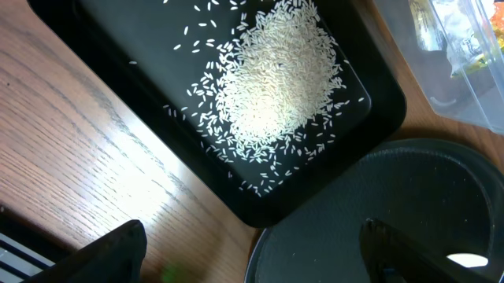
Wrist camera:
L/R offset to the black tray at x=116, y=31 - left 118mm
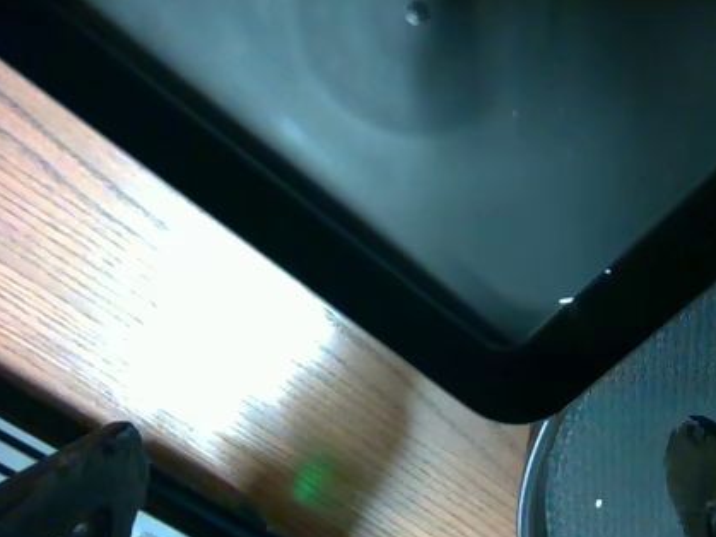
L/R offset to the shallow black tray at x=515, y=370 - right 47mm
